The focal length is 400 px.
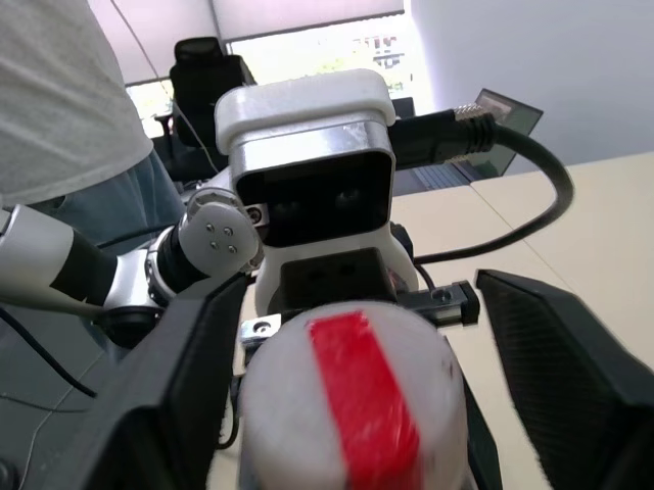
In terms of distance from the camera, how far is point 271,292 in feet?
0.48

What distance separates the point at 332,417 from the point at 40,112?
0.83 metres

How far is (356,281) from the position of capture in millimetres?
127

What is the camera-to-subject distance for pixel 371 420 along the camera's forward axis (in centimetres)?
7.1

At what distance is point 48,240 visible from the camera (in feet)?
0.93

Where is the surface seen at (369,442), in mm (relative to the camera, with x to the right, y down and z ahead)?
(8, 34, 68)

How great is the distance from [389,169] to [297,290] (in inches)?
1.91

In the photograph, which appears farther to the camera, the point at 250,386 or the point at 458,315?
the point at 458,315

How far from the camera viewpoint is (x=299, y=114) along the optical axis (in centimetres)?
10.6

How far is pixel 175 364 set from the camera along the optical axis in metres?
0.07

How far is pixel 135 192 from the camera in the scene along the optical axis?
0.84m

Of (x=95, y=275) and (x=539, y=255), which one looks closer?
(x=95, y=275)

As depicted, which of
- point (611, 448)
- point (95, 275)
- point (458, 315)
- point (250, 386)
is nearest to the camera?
point (611, 448)

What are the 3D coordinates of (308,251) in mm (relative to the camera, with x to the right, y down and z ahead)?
(-4, 2, 135)

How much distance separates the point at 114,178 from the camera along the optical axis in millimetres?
799

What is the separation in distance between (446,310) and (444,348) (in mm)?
27

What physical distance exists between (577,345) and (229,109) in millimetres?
96
